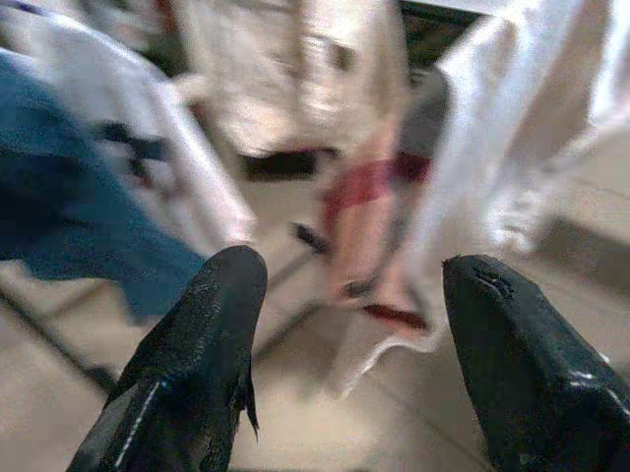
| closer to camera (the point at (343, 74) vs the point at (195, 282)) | The point at (195, 282) |
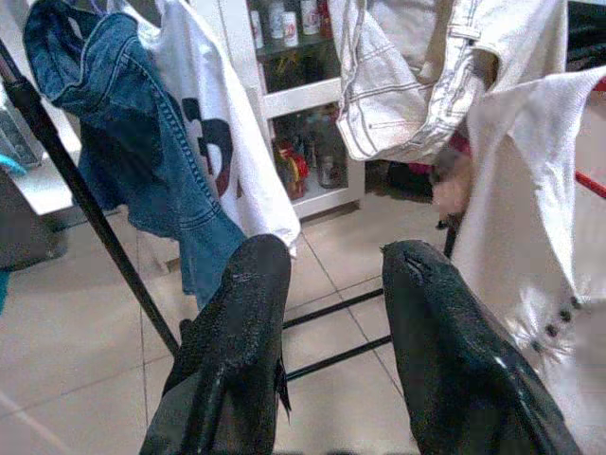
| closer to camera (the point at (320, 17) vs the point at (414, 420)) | The point at (414, 420) |
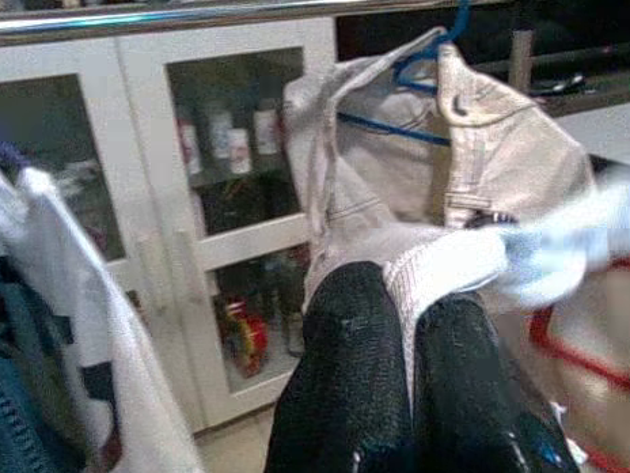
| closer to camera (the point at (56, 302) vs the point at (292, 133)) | The point at (56, 302) |
